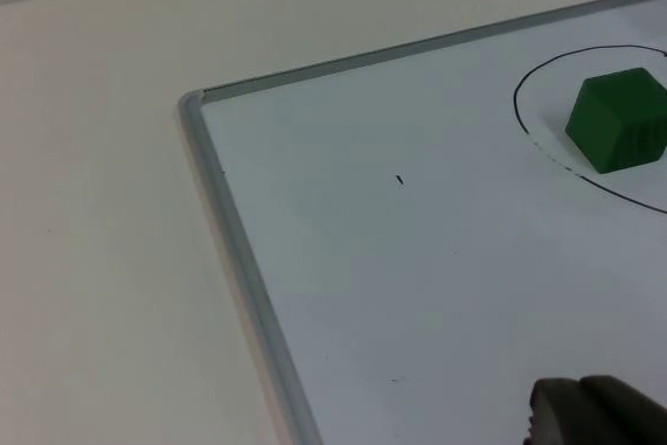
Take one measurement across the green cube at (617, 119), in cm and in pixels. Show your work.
Real size ≈ 6.8 cm
Edge pixels: (608, 73), (628, 167)
Apparent size = sqrt((628 - 608)^2 + (167 - 73)^2) = 96 px
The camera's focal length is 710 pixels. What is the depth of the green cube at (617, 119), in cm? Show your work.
Depth = focal length * real size / apparent size = 710 * 6.8 / 96 = 50.3 cm
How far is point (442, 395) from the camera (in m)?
0.41
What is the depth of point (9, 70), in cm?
62.2
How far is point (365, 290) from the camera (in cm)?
45.7
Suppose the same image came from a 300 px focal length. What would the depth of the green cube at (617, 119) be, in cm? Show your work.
Depth = focal length * real size / apparent size = 300 * 6.8 / 96 = 21.2 cm
